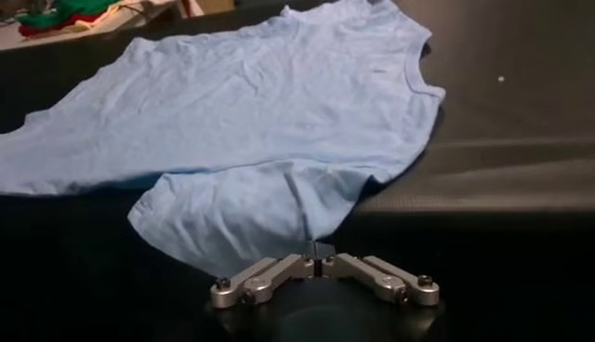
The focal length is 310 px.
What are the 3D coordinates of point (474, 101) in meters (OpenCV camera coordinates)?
(0.180, -0.076, 0.311)

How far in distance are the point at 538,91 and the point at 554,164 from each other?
0.361 ft

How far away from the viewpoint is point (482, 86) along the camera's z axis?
32.7cm

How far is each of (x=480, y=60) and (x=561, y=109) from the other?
117 millimetres

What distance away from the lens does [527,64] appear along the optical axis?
0.340 meters

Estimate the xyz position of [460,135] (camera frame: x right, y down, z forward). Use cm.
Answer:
(14.8, -3.8, 28.0)

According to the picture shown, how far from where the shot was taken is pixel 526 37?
0.380 m

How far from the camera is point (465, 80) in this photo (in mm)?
341

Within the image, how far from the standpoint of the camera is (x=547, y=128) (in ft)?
0.870

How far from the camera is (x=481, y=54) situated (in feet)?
1.221

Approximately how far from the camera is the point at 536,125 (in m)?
0.271

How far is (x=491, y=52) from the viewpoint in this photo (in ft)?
1.219

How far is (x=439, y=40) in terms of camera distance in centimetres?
41.7

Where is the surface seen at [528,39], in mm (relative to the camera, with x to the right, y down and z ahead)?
(285, -170, 376)
